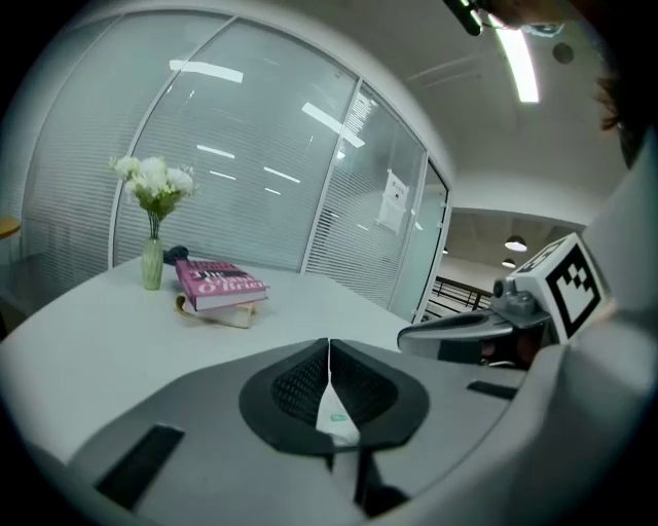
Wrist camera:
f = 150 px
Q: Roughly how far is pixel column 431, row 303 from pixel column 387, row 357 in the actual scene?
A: 139.7 in
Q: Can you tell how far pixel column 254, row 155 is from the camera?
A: 26.2 in
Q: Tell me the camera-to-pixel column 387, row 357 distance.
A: 2.8 in
